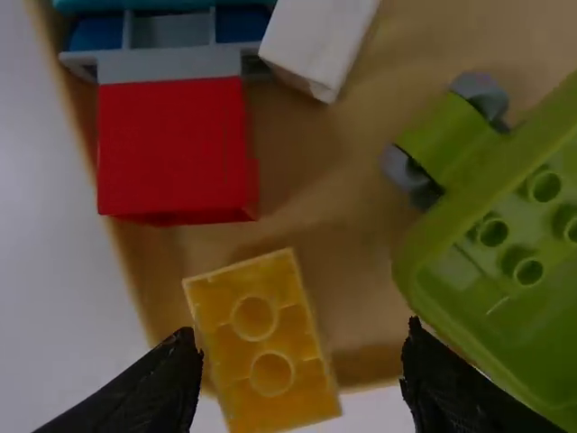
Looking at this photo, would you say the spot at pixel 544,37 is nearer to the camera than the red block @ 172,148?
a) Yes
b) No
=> b)
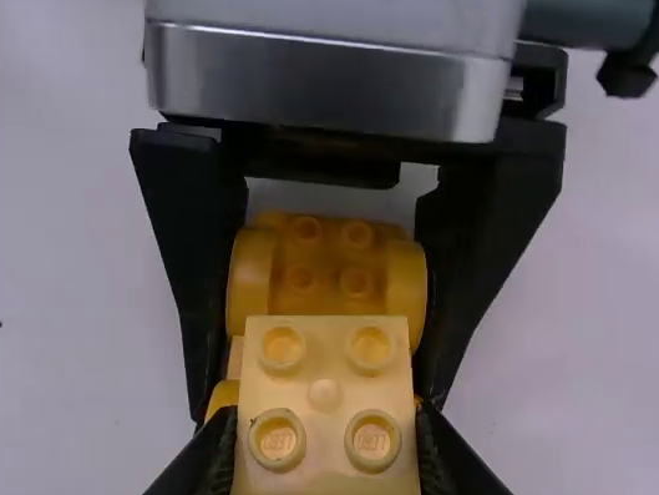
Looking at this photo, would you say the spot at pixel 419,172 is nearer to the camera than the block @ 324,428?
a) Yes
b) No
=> b)
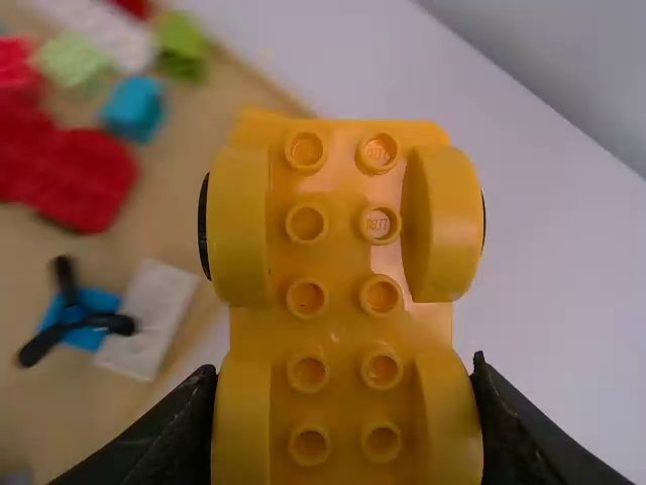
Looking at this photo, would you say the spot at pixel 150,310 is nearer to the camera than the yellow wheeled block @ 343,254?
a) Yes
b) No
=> b)
